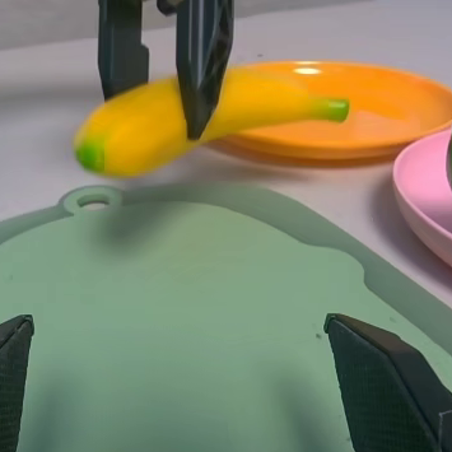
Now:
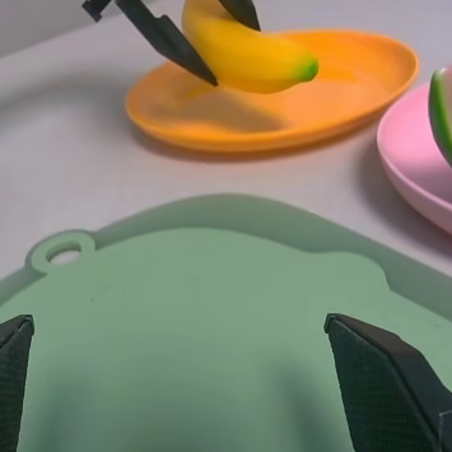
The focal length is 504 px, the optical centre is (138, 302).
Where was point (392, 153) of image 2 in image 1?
[407, 182]
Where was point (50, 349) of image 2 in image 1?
[57, 272]
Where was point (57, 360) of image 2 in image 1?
[61, 281]
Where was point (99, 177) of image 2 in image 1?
hidden
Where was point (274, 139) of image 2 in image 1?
[306, 148]
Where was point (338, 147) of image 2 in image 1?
[363, 168]
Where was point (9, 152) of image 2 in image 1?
[71, 114]
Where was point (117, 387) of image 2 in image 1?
[104, 311]
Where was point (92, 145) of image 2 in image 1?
hidden
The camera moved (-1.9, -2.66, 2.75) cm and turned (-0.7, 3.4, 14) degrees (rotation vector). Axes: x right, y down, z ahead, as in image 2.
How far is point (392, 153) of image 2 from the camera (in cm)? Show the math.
Same point in image 1: (407, 182)
Lens distortion: small
Without the rotation = (407, 182) rotated by (0.7, -3.4, -14) degrees = (334, 122)
Shift in x = 334 - 392 = -58 px
Pixels from centre = 334 - 138 = 196 px
Depth = (focal length * move right - pixels from centre * move ahead) / shift = (504 * (-1.9) - 196 * 2.75) / (-58) = (-957.6 - 539) / (-58) = -1496.6 / (-58) = 25.8 cm
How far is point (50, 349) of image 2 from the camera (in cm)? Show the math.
Same point in image 1: (57, 272)
Lens distortion: small
Without the rotation = (57, 272) rotated by (0.7, -3.4, -14) degrees = (21, 290)
Shift in y = 290 - 349 = -59 px
Pixels from centre = 290 - 302 = -12 px
Depth = (focal length * move down - pixels from centre * move ahead) / shift = (504 * (-2.66) - (-12) * 2.75) / (-59) = (-1340.64 - (-33)) / (-59) = -1307.64 / (-59) = 22.2 cm
